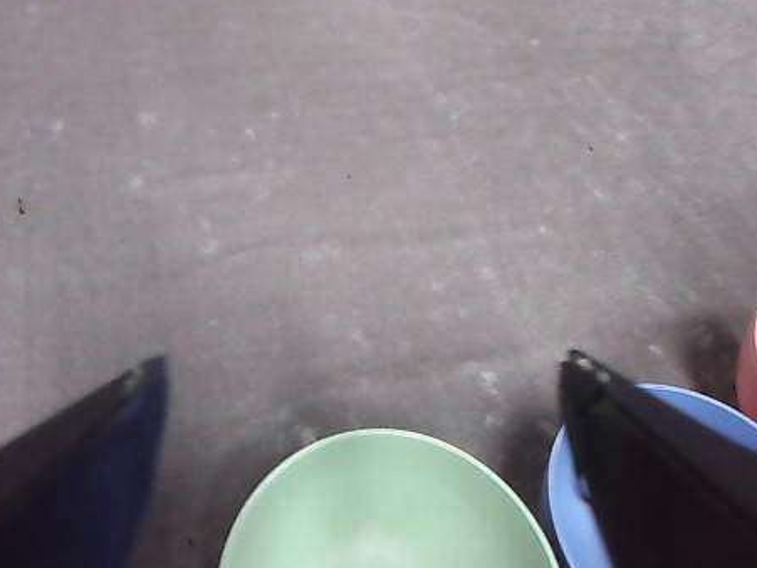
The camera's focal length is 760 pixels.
Could you work out how far sideways the hand must move to line up with the green bowl at column 376, row 526? Use centimetres. Right by 0.6 cm.
Need depth of the green bowl at column 376, row 526 from the camera. Use centimetres. About 39.3 cm.
